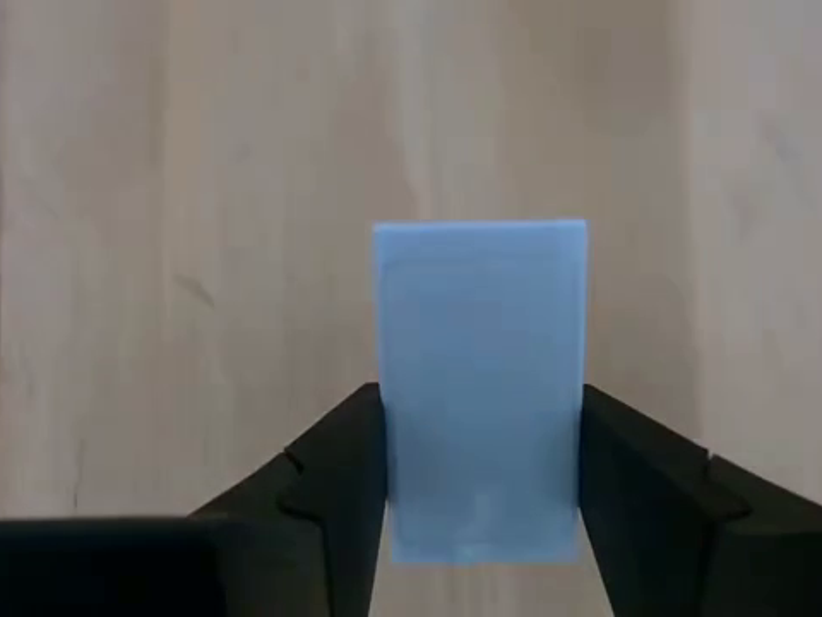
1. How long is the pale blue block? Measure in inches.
2.3 in
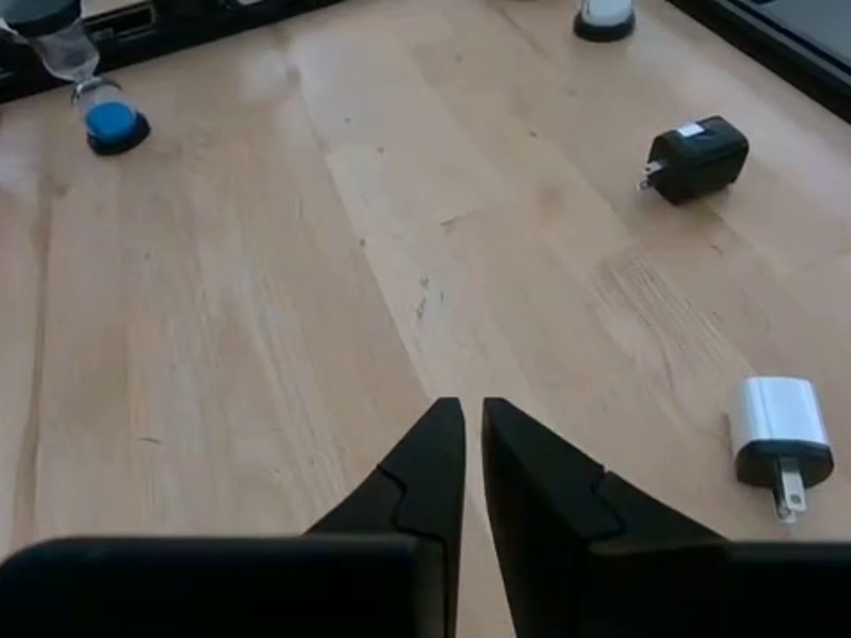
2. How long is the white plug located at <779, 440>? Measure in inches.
2.1 in
